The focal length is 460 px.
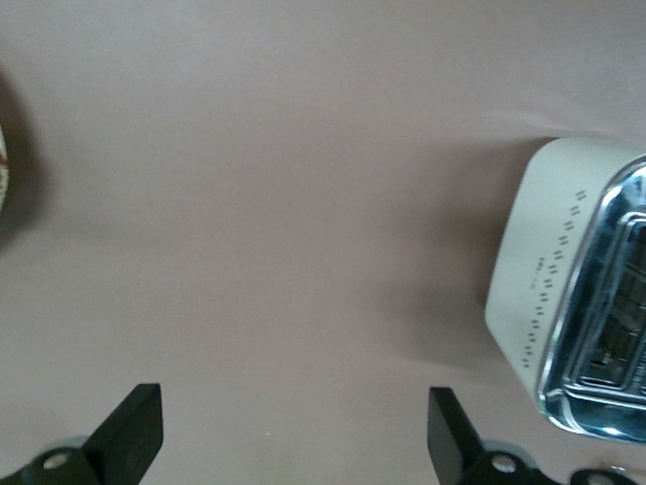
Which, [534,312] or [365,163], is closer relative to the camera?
[534,312]

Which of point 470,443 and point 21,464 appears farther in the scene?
point 21,464

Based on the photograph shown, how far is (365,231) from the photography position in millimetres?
530

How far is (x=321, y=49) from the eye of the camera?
47.4 cm

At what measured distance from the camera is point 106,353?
597mm

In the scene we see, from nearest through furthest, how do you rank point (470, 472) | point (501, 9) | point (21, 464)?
point (470, 472) → point (501, 9) → point (21, 464)

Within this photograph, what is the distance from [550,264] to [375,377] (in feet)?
0.93

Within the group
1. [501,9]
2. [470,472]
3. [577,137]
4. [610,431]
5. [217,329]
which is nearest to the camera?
[470,472]

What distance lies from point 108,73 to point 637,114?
57.6 centimetres

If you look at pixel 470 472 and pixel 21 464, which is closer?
pixel 470 472

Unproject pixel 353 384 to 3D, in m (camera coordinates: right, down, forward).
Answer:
(0.040, 0.184, 0.592)

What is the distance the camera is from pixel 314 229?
533mm

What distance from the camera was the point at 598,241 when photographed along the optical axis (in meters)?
0.34

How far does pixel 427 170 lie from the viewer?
506 mm

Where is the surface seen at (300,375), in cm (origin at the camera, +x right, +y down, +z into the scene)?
(-2.9, 17.2, 59.2)

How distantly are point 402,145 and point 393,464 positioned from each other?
1.417 ft

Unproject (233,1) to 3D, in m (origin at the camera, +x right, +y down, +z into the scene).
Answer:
(-0.093, -0.251, 0.465)

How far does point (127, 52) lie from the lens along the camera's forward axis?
1.595 ft

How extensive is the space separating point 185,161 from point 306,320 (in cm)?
23.9

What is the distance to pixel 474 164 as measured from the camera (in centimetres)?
50.1

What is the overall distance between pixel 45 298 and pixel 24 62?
0.927 feet

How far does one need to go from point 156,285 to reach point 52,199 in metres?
0.16

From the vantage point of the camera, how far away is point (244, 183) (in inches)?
20.52
